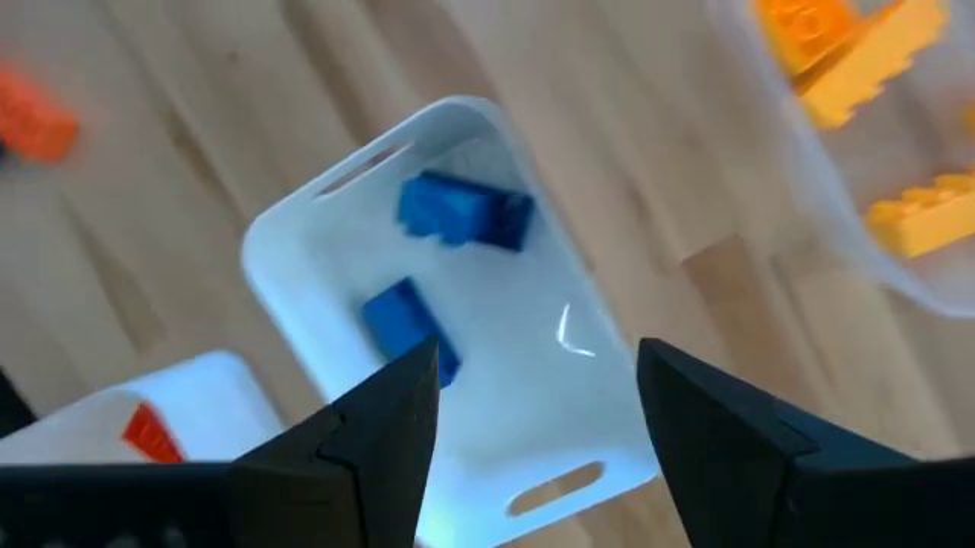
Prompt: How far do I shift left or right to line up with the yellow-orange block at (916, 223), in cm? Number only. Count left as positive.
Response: -19.4

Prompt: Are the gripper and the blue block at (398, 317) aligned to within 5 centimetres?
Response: No.

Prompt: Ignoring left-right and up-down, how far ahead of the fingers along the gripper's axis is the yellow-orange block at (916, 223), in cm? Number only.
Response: 13.6

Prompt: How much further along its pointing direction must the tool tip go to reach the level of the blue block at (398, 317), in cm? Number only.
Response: 15.4

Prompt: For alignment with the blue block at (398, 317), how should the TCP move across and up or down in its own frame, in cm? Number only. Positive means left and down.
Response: [6.4, 6.3]

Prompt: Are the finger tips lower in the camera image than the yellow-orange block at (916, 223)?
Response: Yes.

